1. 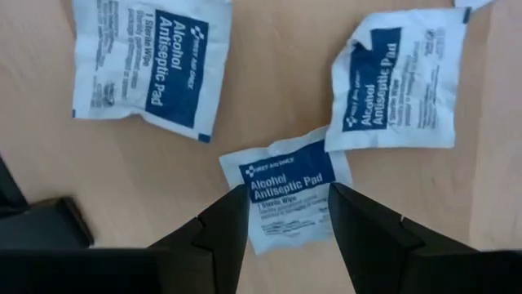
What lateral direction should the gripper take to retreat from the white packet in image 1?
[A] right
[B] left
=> A
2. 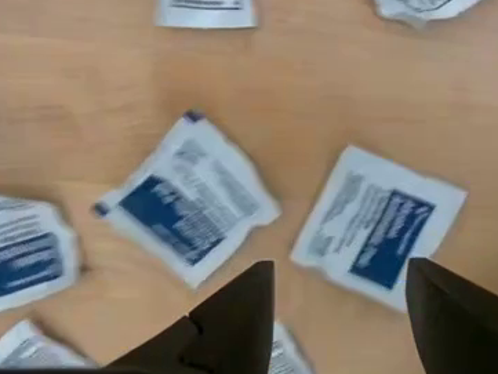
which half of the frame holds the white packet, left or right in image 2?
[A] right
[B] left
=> A
